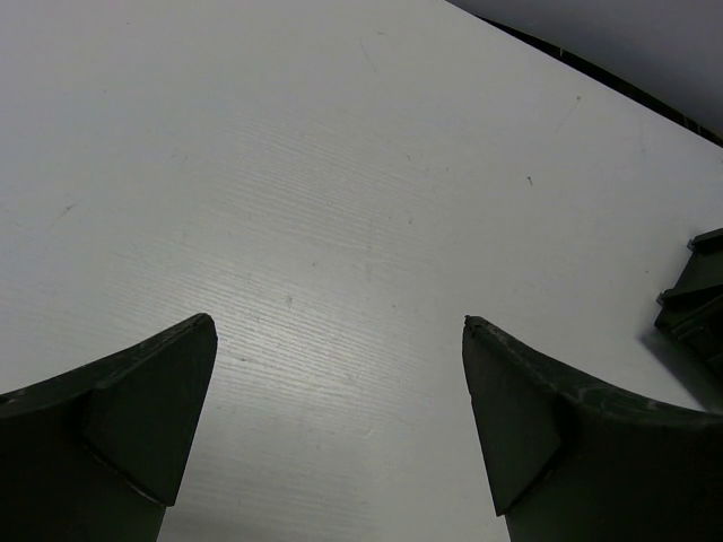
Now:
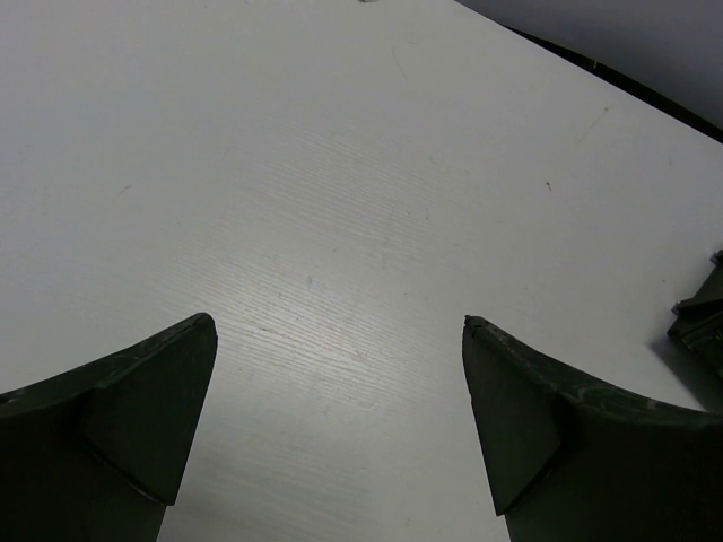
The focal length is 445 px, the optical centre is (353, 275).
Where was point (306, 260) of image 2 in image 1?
[284, 277]
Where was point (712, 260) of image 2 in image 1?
[689, 247]
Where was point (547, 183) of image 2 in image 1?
[528, 177]
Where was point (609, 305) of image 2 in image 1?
[598, 301]
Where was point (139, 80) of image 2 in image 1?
[76, 82]
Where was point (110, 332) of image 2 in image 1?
hidden
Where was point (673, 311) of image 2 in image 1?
[658, 301]
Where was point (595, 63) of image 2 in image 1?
[561, 51]
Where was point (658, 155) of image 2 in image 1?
[631, 143]
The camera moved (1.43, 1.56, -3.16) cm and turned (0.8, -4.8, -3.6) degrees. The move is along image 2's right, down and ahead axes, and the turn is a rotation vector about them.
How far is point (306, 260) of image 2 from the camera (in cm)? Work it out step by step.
Match in image 1: (284, 277)
Lens distortion: small
With the camera's turn undone = (284, 277) rotated by (-0.8, 4.8, 3.6) degrees = (322, 280)
Parallax in y = 280 − 260 = 20 px
Pixels from centre = 280 − 275 = 5 px
Depth = (focal length × move down − pixels from centre × move ahead) / parallax = (445 × 1.56 − 5 × (-3.16)) / 20 = (694.2 − (-15.8)) / 20 = 710 / 20 = 35.5 cm
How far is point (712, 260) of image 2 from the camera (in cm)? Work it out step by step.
Match in image 1: (689, 247)
Lens distortion: small
With the camera's turn undone = (689, 247) rotated by (-0.8, 4.8, 3.6) degrees = (752, 275)
Parallax in x = 752 − 712 = 40 px
Pixels from centre = 752 − 353 = 399 px
Depth = (focal length × move right − pixels from centre × move ahead) / parallax = (445 × 1.43 − 399 × (-3.16)) / 40 = (636.35 − (-1260.84)) / 40 = 1897.19 / 40 = 47.4 cm
